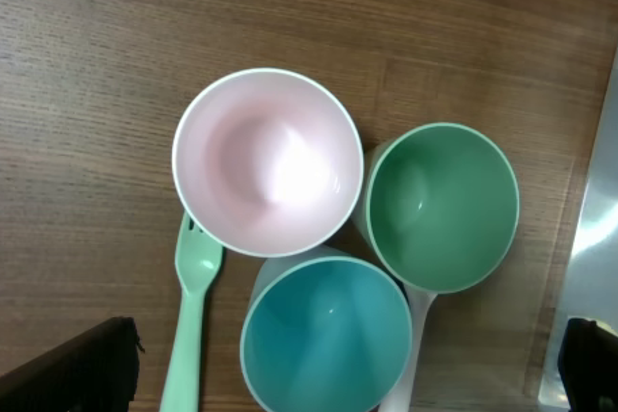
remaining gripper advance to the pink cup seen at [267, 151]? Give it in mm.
166 millimeters.
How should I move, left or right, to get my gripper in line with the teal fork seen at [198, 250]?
Left.
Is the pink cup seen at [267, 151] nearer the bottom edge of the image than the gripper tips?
No.
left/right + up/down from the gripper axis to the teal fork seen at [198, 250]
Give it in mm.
Left by 86 millimeters, down by 70 millimeters.
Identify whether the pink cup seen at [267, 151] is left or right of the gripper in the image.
Left.
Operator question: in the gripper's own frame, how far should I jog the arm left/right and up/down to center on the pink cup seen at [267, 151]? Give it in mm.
Left by 48 millimeters, down by 23 millimeters.
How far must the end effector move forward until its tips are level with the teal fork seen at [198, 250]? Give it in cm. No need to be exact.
14 centimeters.
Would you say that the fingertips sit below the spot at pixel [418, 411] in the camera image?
No.
